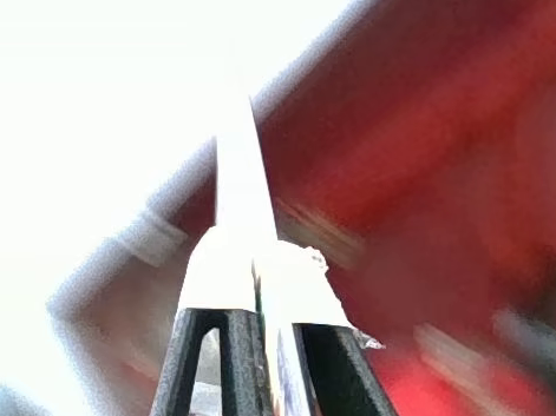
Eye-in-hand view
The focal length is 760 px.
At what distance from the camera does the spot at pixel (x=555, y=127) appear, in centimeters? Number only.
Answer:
44.8
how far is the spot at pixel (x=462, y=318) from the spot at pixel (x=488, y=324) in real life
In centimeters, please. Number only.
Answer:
1.7
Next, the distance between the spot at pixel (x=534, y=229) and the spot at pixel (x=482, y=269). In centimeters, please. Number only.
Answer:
4.1
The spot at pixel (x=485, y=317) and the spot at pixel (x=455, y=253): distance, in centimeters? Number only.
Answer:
4.4
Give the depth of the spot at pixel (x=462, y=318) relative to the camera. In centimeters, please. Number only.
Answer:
50.3
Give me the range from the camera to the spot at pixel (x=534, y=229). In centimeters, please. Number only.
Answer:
46.7
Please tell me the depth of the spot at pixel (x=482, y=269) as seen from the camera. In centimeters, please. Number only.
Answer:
48.9
